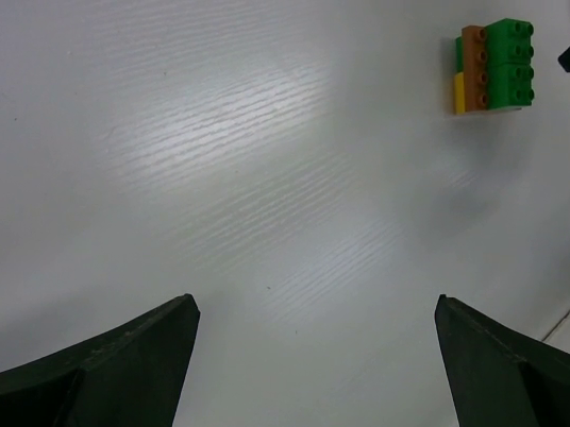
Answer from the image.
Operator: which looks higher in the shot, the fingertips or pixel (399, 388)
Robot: The fingertips.
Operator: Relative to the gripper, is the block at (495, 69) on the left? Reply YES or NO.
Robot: NO.
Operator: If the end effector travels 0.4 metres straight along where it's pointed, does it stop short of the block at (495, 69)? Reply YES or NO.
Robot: NO.
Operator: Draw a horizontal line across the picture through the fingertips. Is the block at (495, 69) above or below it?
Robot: Above.
